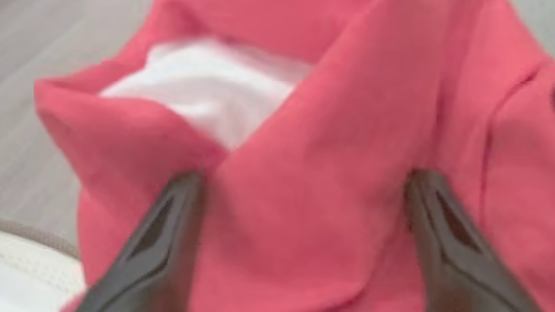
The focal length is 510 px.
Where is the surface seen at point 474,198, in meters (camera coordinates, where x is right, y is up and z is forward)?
(0.039, -0.008, 0.100)

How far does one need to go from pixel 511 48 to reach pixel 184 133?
70 millimetres

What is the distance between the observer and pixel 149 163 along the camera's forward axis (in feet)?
0.364

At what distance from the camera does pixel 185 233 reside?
9.2 cm

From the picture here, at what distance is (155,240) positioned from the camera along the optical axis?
8.9 cm

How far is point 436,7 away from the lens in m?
0.101

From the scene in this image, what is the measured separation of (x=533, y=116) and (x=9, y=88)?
1.100m

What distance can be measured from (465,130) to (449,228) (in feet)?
0.080

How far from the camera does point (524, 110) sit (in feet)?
0.304

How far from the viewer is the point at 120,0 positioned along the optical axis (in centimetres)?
122.1

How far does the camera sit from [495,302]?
0.074m

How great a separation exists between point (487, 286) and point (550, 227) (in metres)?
0.026

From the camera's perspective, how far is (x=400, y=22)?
0.319 ft

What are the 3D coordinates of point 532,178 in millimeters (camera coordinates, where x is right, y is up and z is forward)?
(48, -4, 93)

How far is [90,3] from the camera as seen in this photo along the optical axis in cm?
123.2

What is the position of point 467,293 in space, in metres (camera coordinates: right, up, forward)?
(0.029, -0.021, 0.077)
